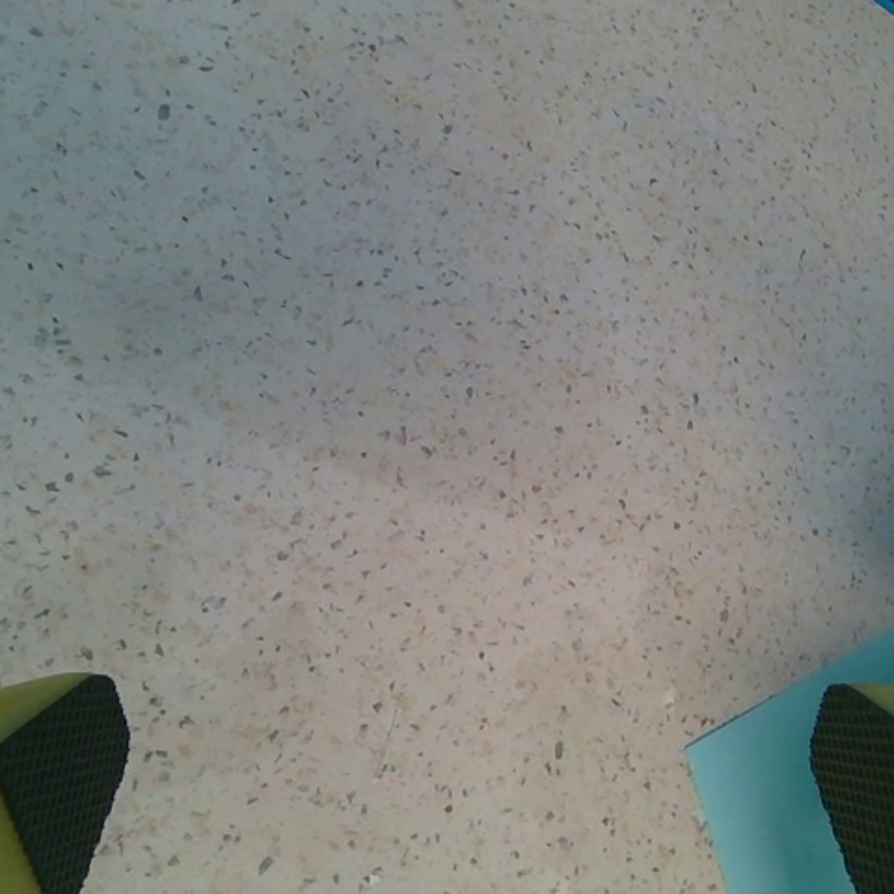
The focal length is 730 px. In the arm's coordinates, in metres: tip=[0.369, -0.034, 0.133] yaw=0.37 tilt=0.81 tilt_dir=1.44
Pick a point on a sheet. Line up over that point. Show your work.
Sheet: pixel (766, 783)
Going straight down, the gripper lands at: (270, 653)
Gap right in the picture ≈ 0.184 m
Gap up in the picture ≈ -0.051 m
Picture right, in the arm's axes = (cos(yaw), sin(yaw)) = (cos(0.37), sin(0.37)) = (0.932, 0.362)
Picture up, in the arm's axes = (-sin(yaw), cos(yaw)) = (-0.362, 0.932)
Move = gap right × picture right + gap up × picture up = 0.184 × (0.932, 0.362) + (-0.051) × (-0.362, 0.932) = (0.190, 0.019) m
Goal = tip + move = (0.369, -0.034) + (0.190, 0.019) = (0.559, -0.015) m
Length of the move = √(0.190² + 0.019²) = 0.191 m
Lined up before moving (within 0.02 m)? 0.191 ≥ 0.02, so no
